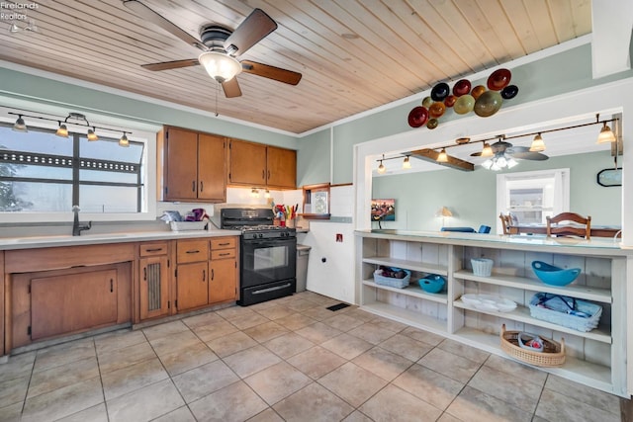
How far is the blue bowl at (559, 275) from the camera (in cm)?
208.6
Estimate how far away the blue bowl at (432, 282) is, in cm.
282.4
